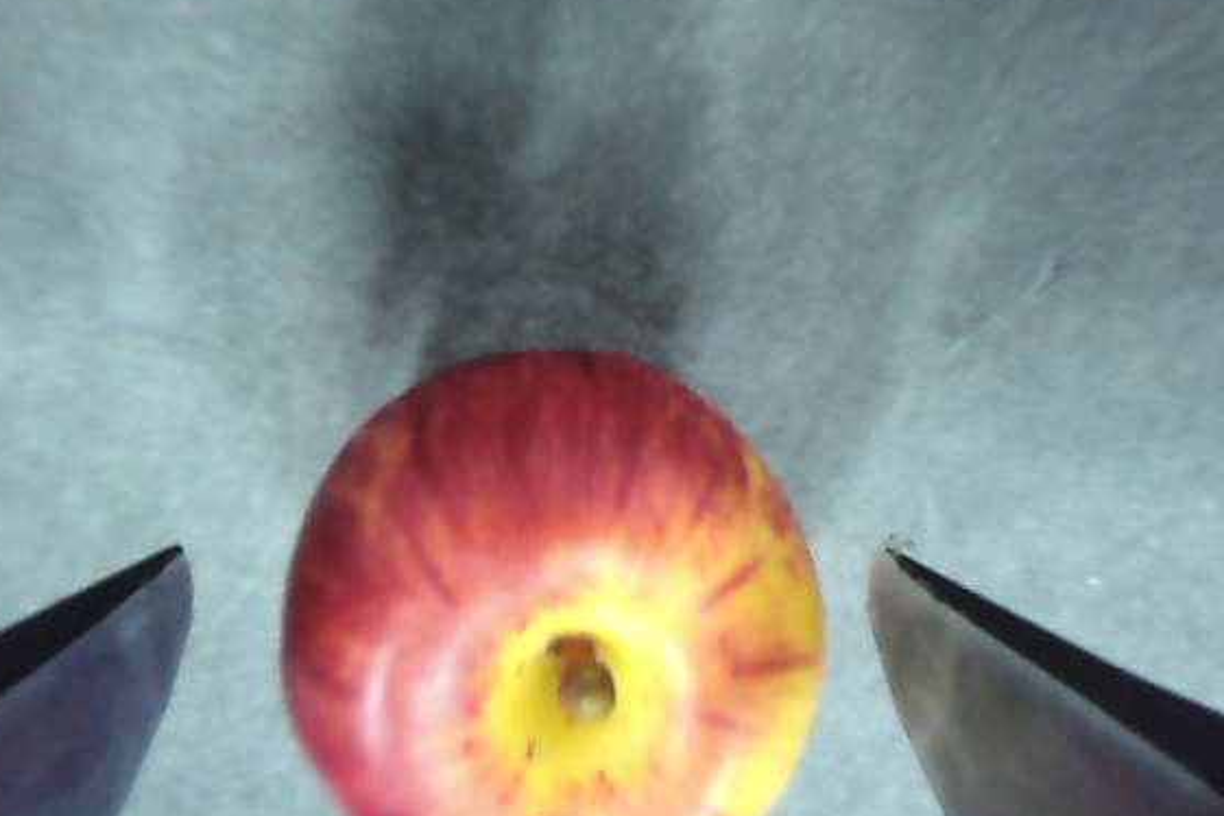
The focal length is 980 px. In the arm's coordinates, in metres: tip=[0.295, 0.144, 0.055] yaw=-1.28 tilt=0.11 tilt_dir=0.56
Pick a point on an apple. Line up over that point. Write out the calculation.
Apple: pixel (553, 609)
Where the gripper would land: (542, 573)
Gap right in the picture ~ 0.001 m
Gap up in the picture ~ 0.005 m (measured in the arm's xy plane; from this camera angle, the point appears below the landing spot)
Picture right, in the arm's axes = (cos(yaw), sin(yaw)) = (cos(-1.28), sin(-1.28)) = (0.287, -0.958)
Picture up, in the arm's axes = (-sin(yaw), cos(yaw)) = (0.958, 0.287)
Move = gap right * picture right + gap up * picture up = 0.001 * (0.287, -0.958) + 0.005 * (0.958, 0.287) = (0.005, 0.000) m
New position = tip + move = (0.295, 0.144) + (0.005, 0.000) = (0.300, 0.144) m
Distance to move = sqrt(0.005**2 + 0.000**2) = 0.005 m
Lined up already (within 0.02 m)? 0.005 < 0.02, so yes
